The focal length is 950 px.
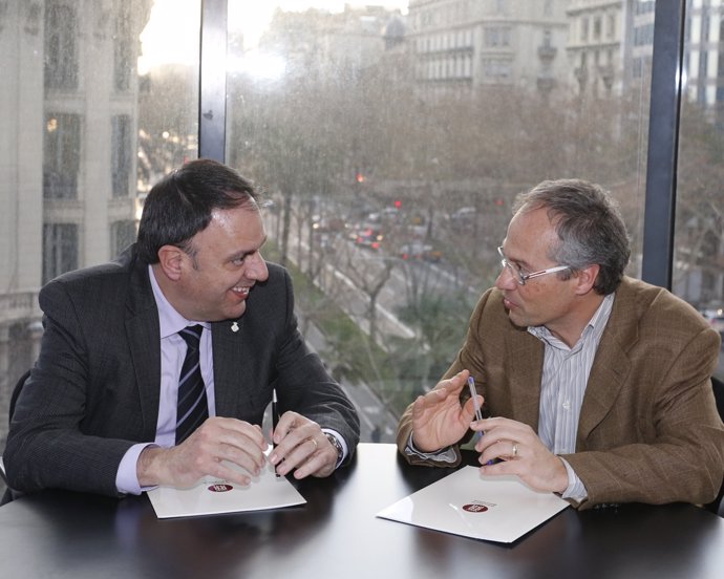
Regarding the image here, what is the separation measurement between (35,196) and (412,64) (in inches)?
64.3

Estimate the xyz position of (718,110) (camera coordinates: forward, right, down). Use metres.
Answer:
(3.87, 1.46, -0.73)

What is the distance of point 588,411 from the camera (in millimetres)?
2520

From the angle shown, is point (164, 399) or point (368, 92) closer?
point (164, 399)

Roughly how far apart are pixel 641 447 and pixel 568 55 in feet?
7.32

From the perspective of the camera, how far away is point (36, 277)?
383 cm

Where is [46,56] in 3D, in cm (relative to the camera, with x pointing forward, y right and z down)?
(371, -124, -91)

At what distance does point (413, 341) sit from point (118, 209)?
1.37 metres

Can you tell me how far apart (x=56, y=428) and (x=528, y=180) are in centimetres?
241

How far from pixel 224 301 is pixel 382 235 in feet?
5.11

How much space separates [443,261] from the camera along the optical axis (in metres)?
4.11

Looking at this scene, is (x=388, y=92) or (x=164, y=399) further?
(x=388, y=92)

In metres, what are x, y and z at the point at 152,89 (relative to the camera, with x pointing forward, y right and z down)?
(3.81, -0.84, -0.80)

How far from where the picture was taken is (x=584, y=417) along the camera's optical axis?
2.52 meters

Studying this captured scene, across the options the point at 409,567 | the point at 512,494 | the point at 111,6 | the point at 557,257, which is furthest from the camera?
the point at 111,6

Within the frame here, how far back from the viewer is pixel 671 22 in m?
3.73

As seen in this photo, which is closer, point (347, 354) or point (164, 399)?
point (164, 399)

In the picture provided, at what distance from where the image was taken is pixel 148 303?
2.58 m

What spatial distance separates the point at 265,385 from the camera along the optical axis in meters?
2.78

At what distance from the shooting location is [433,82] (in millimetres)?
3982

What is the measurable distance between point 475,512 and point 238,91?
2394mm

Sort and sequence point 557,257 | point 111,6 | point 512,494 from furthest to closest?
point 111,6 → point 557,257 → point 512,494

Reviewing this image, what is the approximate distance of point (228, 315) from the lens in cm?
265
